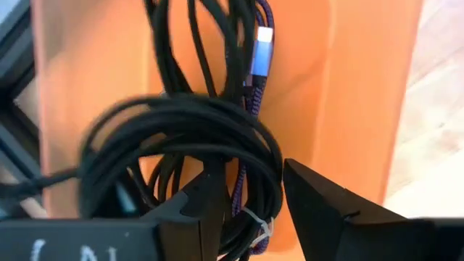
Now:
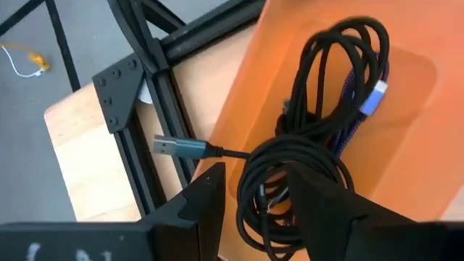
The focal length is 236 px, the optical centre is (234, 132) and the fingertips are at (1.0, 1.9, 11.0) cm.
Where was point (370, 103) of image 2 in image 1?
[261, 60]
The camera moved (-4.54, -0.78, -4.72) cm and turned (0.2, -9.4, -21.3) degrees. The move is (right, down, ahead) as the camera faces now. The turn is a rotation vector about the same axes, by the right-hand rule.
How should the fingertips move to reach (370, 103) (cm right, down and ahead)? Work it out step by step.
Match in image 1: (261, 60)
Lens distortion: small
Corrected for the turn = (261, 60) rotated by (-0.2, 9.4, 21.3) degrees = (326, 81)
Parallax in x = 326 - 370 = -44 px
Pixels from centre = 326 - 234 = 92 px
Depth = (focal length · move right - pixels from centre · move ahead) / parallax = (236 · (-4.54) - 92 · (-4.72)) / (-44) = (-1071.44 - (-434.24)) / (-44) = -637.2 / (-44) = 14.5 cm
Right of the camera = (x - centre x) · depth / focal length = (370 - 234) · 14.5 / 236 = 8.4 cm
Down from the camera = (y - centre y) · depth / focal length = (103 - 132) · 14.5 / 236 = -1.8 cm
Offset = (right, down, depth) - fingertips = (8.4, -1.8, 14.5) - (1.0, 1.9, 11.0) = (7.4, -3.7, 3.5) cm
Between the fingers? no
